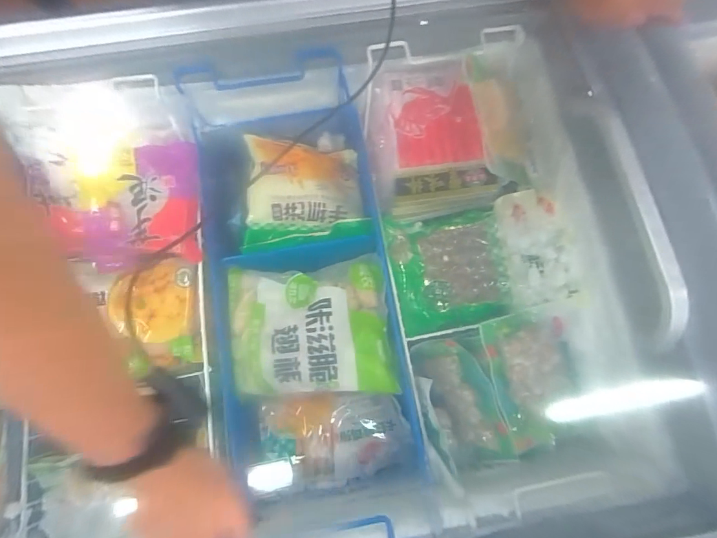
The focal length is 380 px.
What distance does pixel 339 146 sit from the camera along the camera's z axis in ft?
2.435

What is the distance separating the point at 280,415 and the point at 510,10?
732 millimetres

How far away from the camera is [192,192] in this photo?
0.608 meters

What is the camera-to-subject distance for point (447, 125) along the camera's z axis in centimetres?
58.4

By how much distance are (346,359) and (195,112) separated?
1.500ft

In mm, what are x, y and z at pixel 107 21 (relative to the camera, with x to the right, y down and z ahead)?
(-331, -326, 513)

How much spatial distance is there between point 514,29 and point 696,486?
64.7 cm

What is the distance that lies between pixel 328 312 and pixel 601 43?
53.5 cm

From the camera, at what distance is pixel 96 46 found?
51.9 cm

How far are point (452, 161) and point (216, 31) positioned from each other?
0.388m

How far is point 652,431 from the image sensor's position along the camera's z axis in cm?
46.6

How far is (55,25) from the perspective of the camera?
485mm

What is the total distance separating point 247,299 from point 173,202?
0.187 m

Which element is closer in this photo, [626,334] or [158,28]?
[626,334]

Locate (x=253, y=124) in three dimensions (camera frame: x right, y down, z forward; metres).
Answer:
(-0.186, -0.254, 0.678)

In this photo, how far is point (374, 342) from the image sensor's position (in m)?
0.579

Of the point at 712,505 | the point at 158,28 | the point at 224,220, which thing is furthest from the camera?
the point at 224,220

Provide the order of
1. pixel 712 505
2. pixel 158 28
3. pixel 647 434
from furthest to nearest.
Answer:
pixel 158 28 → pixel 647 434 → pixel 712 505

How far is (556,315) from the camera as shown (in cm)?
58.3

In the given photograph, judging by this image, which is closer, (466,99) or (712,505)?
(712,505)

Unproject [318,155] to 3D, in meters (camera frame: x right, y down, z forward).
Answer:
(-0.075, -0.213, 0.721)

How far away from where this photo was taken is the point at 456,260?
615mm

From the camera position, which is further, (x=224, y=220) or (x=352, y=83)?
(x=224, y=220)
